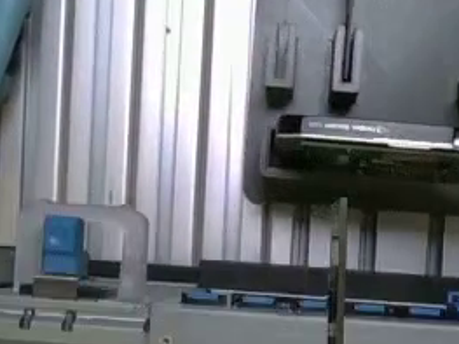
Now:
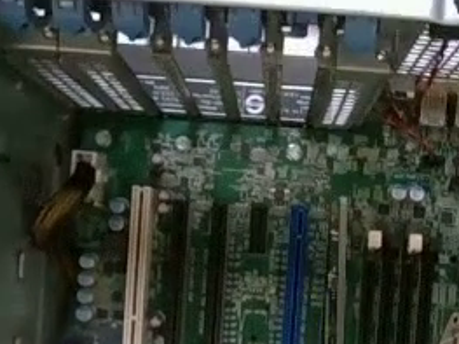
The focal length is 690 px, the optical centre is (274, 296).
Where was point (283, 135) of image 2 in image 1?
out of view
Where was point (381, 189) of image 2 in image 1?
out of view
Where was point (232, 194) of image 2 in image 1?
out of view
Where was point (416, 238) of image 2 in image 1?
out of view
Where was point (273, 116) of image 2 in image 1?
out of view
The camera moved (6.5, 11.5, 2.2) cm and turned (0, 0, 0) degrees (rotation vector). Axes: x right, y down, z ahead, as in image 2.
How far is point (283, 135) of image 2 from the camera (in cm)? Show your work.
Match in image 1: out of view, so can't triangulate
Depth ≈ 36.1 cm
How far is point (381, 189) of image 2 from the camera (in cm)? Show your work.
Match in image 1: out of view, so can't triangulate
Depth ≈ 36.1 cm
